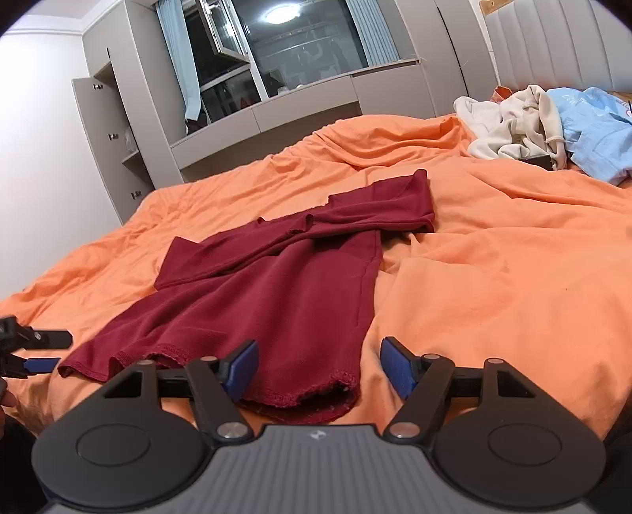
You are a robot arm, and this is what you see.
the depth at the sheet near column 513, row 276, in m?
0.20m
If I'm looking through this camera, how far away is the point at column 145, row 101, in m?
1.61m
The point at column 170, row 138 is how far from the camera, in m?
1.81m
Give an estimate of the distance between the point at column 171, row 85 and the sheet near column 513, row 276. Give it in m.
2.66m
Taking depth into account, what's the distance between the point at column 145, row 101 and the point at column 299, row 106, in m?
1.19m
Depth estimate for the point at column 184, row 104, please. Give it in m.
1.98m
